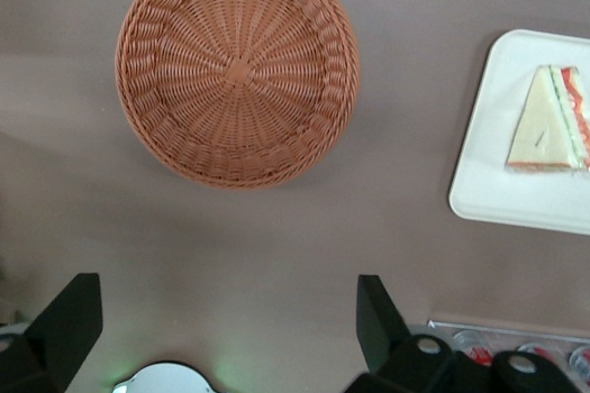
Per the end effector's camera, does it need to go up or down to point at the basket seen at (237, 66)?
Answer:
Up.
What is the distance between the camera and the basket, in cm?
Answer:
56.0 centimeters.
